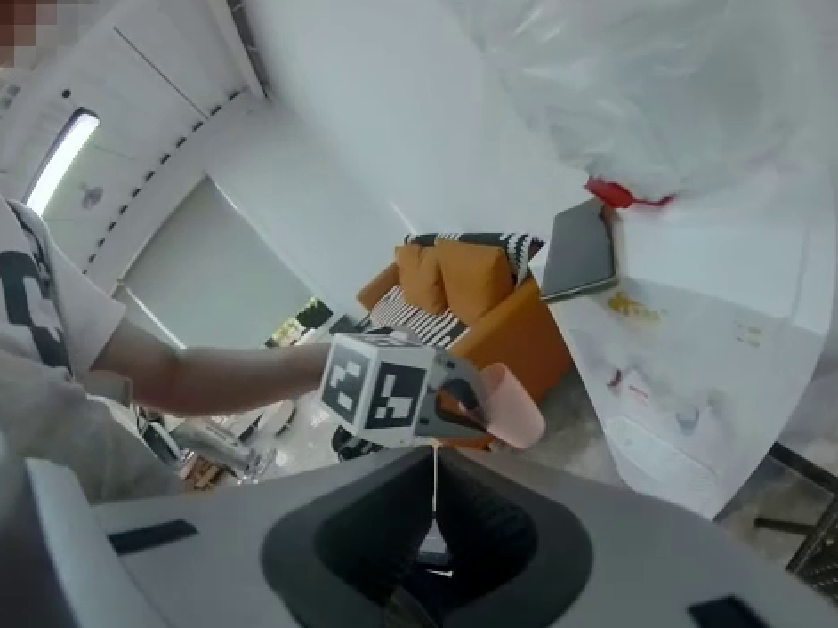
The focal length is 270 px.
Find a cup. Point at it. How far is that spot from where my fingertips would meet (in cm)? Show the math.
Where the fingertips would meet: at (421, 437), depth ≈ 10.7 cm
Cup: at (509, 406), depth ≈ 29.0 cm
Forward = object depth − fingertip depth = 29.0 − 10.7 = 18.3 cm
Right of the fingertips ≈ 8.9 cm
Down from the fingertips ≈ 5.5 cm
Distance = √(forward² + right² + down²) = √(18.3² + 8.9² + 5.5²) = 21.1 cm
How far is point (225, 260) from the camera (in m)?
2.489
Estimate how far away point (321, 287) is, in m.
2.815
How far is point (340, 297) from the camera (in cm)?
290.0
